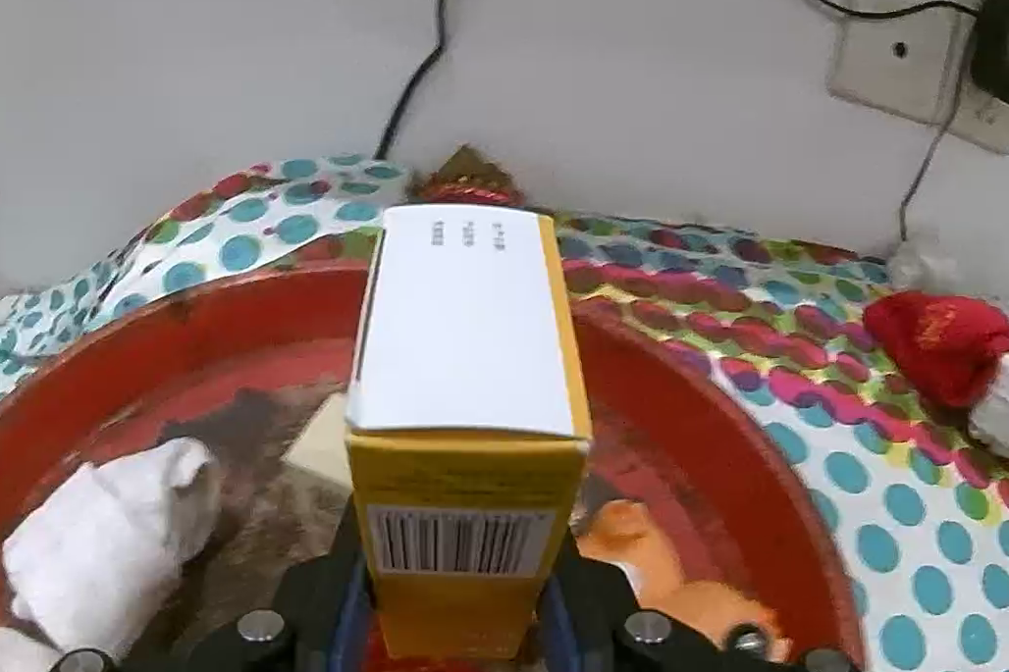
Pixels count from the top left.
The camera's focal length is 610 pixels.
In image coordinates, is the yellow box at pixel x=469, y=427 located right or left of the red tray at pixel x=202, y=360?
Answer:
Right.
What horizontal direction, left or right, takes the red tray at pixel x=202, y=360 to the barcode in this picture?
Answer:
Right.
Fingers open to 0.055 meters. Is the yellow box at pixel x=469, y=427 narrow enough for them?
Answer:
Yes.
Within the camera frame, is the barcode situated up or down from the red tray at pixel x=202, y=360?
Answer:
Down.
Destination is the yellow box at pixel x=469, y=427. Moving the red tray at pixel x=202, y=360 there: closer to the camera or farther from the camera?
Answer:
Closer.
